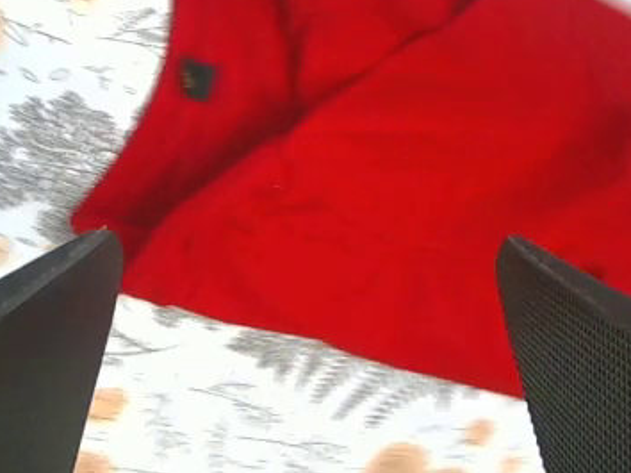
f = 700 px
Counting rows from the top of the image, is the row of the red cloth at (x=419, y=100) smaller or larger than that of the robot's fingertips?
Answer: Smaller
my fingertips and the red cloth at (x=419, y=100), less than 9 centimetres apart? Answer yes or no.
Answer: No
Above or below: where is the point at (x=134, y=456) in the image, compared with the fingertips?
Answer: Below
